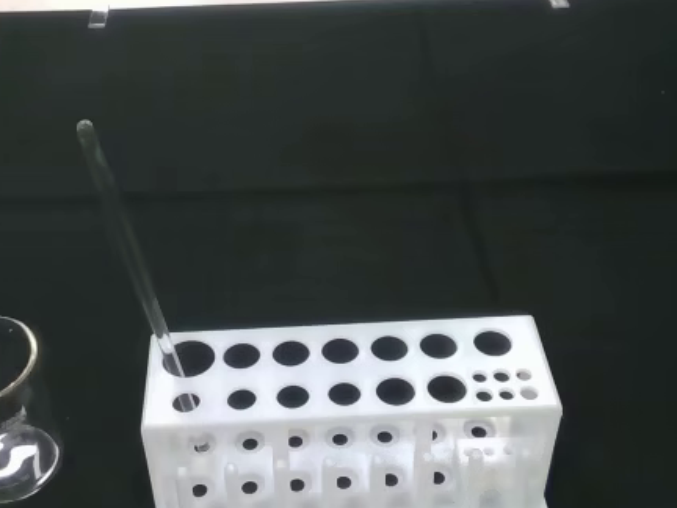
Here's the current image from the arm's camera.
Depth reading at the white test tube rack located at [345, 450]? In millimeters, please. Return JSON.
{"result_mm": 545}
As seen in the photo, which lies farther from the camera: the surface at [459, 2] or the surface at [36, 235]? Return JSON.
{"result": "surface at [459, 2]"}
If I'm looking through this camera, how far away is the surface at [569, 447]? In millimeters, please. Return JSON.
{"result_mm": 614}
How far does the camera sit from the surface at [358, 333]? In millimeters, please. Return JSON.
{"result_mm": 566}
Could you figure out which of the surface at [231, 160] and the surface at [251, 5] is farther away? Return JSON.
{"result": "surface at [251, 5]"}
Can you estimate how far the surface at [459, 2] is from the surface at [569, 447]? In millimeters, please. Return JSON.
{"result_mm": 601}
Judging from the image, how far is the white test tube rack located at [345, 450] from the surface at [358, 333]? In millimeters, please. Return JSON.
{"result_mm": 69}
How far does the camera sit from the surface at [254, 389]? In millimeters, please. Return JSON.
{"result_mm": 532}
